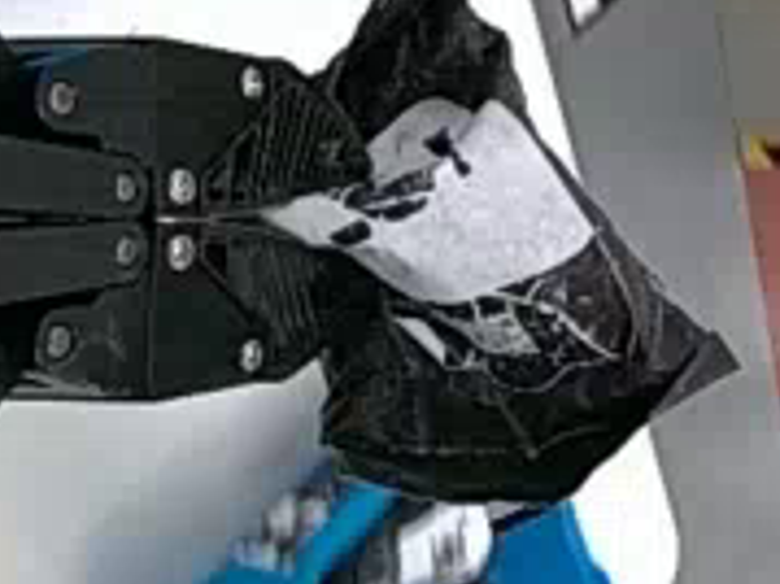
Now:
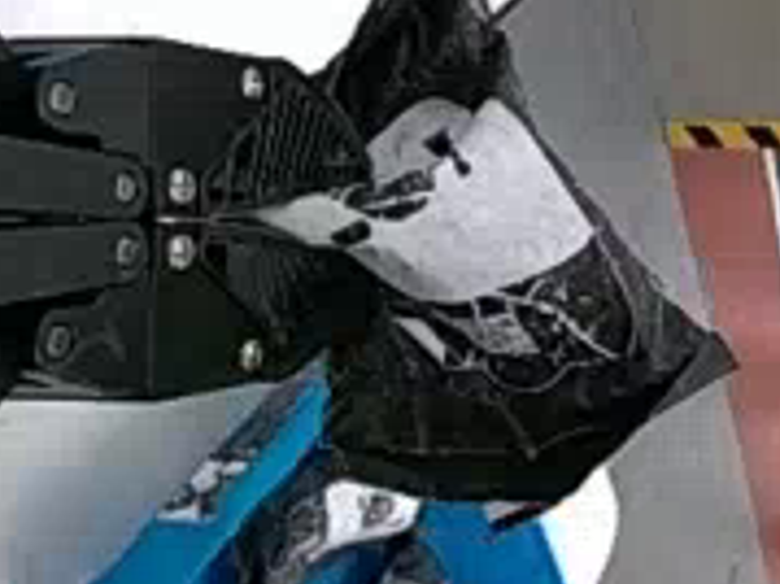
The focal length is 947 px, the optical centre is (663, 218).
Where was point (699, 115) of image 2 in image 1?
[776, 136]
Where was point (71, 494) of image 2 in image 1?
[155, 531]
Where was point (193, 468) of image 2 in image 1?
[273, 506]
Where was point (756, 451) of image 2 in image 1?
out of view
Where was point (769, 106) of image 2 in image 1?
out of view
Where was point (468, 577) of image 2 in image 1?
out of view
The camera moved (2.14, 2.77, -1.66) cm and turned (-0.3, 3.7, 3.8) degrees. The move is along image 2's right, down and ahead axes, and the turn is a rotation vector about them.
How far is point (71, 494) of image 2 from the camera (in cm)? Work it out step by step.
In image 1: (155, 531)
Lens distortion: small
With the camera's turn undone = (155, 531) rotated by (0.3, -3.7, -3.8) degrees = (97, 573)
Disparity in y = 573 − 494 = 79 px
Pixels from centre = 573 − 218 = 355 px
Depth = (focal length × move down − pixels from centre × move ahead) ÷ disparity = (947 × 2.77 − 355 × (-1.66)) ÷ 79 = (2623.19 − (-589.3)) ÷ 79 = 3212.49 ÷ 79 = 40.7 cm
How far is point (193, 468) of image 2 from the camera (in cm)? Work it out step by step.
In image 1: (273, 506)
Lens distortion: small
With the camera's turn undone = (273, 506) rotated by (0.3, -3.7, -3.8) degrees = (221, 537)
Disparity in y = 537 − 468 = 69 px
Pixels from centre = 537 − 218 = 319 px
Depth = (focal length × move down − pixels from centre × move ahead) ÷ disparity = (947 × 2.77 − 319 × (-1.66)) ÷ 69 = (2623.19 − (-529.54)) ÷ 69 = 3152.73 ÷ 69 = 45.7 cm
